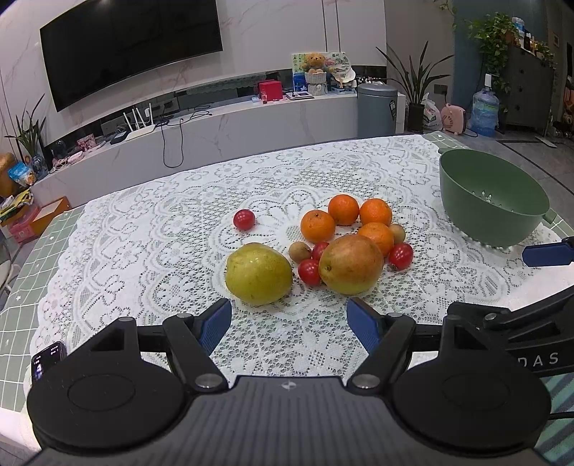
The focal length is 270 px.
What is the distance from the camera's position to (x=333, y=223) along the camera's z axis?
0.346 metres

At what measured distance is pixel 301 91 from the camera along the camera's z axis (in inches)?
64.24

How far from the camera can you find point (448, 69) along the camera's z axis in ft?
5.561

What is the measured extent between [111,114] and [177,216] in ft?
5.467

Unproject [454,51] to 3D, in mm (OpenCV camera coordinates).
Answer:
(1473, -1669, 1581)

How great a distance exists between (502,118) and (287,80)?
82.24 inches

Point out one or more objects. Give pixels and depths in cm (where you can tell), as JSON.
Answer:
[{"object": "lace-covered counter", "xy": [151, 251]}, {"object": "green pear", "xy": [258, 272], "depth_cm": 25.7}]

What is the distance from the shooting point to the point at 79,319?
28.0 centimetres

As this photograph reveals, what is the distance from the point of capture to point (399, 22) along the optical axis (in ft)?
4.620

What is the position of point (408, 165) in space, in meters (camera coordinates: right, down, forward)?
(0.250, -0.155, 0.508)

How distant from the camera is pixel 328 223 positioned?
34.0 centimetres

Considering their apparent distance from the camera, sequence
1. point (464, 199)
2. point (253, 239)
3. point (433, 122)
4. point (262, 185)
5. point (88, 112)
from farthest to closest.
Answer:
point (433, 122) → point (88, 112) → point (262, 185) → point (253, 239) → point (464, 199)

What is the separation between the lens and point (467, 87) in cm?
182.1

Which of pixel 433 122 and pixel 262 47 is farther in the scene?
pixel 433 122

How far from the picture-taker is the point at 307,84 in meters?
1.609

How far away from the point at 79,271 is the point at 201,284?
253 millimetres

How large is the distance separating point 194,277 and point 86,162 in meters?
1.668

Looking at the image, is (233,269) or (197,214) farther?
(197,214)
